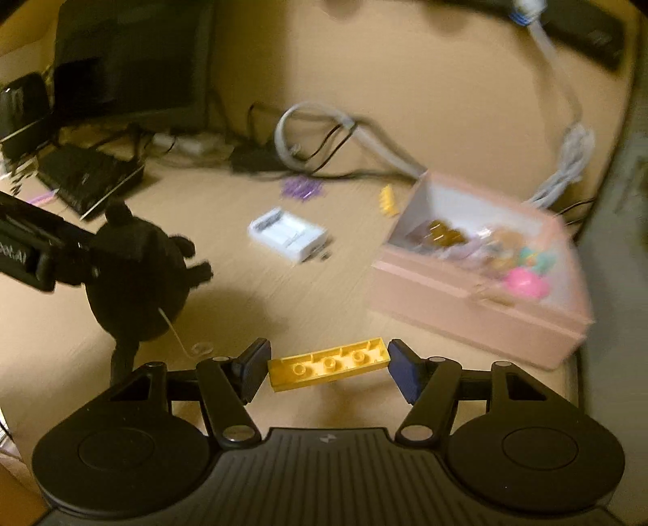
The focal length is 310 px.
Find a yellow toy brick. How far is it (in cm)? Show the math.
Pixel: (334, 364)
Edges: (269, 377), (387, 352)
Size in the image = sqrt((387 - 269)^2 + (377 - 352)^2) = 121 px
True size: about 5.3 cm
Depth = focal length * true size / size in the image = 310 * 5.3 / 121 = 13.6 cm
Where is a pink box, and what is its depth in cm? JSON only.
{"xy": [428, 291], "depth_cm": 22.7}
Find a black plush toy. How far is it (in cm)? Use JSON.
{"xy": [140, 272], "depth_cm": 12.9}
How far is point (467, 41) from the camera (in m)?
0.27
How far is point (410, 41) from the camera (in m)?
0.31
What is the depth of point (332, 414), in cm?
19.3
